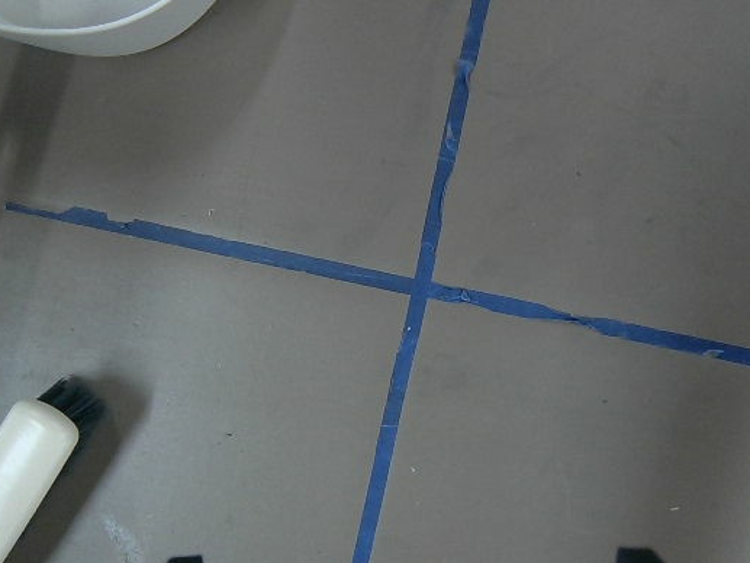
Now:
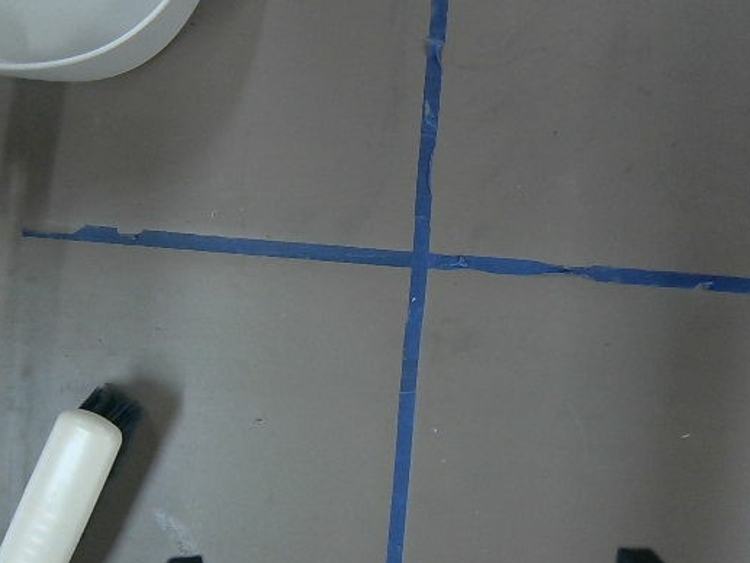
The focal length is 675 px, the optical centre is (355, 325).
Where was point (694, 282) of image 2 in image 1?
[703, 348]
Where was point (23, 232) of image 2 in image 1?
[7, 206]
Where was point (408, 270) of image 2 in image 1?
[407, 297]
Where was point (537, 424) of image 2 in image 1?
[521, 476]
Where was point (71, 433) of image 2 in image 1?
[25, 425]
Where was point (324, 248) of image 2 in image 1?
[321, 263]
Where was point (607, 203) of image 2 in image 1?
[622, 255]
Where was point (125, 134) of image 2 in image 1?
[128, 116]
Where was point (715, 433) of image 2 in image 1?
[707, 509]
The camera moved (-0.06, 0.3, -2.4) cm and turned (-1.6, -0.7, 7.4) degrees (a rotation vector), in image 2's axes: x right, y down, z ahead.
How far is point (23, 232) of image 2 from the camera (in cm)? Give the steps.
In image 1: (7, 206)
Lens distortion: small
Without the rotation = (7, 206) rotated by (1.6, 0.7, -7.4) degrees = (2, 233)
Parallax in x = 2 - 23 = -21 px
Pixels from centre = 2 - 355 = -353 px
Depth = (focal length * move right - pixels from centre * move ahead) / parallax = (675 * (-0.06) - (-353) * (-2.4)) / (-21) = (-40.5 - 847.2) / (-21) = -887.7 / (-21) = 42.3 cm
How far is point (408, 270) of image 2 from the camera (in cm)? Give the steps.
In image 1: (407, 297)
Lens distortion: small
Without the rotation = (407, 297) rotated by (1.6, 0.7, -7.4) degrees = (410, 271)
Parallax in x = 410 - 408 = 2 px, too small to triangulate
Estimated depth: about 42.3 cm
